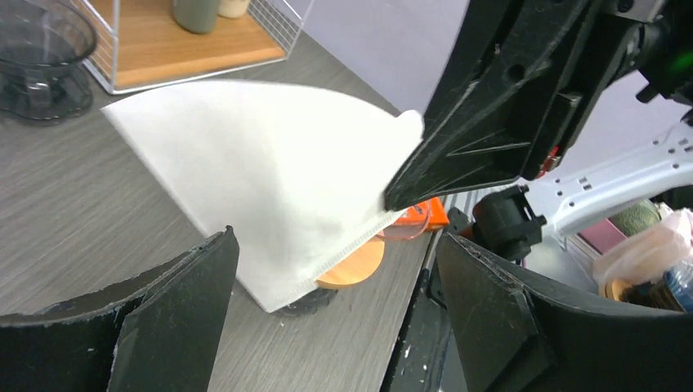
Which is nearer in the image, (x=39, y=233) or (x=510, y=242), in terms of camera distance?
(x=39, y=233)

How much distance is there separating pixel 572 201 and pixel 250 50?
513 mm

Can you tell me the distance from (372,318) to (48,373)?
39.4cm

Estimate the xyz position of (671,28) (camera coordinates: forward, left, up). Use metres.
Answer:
(0.211, -0.195, 0.101)

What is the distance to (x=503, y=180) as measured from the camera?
0.193 m

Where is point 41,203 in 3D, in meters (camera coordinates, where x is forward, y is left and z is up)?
(0.314, 0.274, -0.006)

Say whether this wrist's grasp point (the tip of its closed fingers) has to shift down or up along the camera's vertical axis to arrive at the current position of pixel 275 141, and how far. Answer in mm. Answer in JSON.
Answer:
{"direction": "up", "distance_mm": 40}

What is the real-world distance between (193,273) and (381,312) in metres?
0.364

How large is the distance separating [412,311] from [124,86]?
449 millimetres

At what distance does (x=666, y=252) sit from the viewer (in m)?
0.642

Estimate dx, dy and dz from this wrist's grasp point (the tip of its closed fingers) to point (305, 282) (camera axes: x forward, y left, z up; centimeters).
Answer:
(2.6, 1.7, -2.5)

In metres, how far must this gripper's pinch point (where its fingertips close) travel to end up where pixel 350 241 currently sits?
0.029

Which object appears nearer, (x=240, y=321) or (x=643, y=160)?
(x=240, y=321)

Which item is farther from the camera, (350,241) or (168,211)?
(168,211)

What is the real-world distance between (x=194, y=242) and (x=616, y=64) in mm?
366

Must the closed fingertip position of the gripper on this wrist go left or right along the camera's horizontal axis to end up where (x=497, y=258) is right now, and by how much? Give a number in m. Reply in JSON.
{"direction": "right", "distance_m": 0.050}

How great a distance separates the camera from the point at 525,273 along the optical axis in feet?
0.312

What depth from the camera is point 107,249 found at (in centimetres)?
32.1

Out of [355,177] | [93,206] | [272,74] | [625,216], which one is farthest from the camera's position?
[625,216]

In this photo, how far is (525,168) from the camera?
192 mm

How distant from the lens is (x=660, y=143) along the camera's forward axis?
40.4 centimetres

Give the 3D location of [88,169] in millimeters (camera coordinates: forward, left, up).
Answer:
(351, 259, 27)

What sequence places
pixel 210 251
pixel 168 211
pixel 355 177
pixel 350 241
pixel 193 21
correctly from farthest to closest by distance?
pixel 193 21
pixel 168 211
pixel 350 241
pixel 355 177
pixel 210 251

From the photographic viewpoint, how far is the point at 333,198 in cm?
15.6

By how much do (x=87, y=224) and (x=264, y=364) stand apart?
0.210 m

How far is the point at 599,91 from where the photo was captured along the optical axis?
6.67 inches

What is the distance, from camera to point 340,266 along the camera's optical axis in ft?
1.014
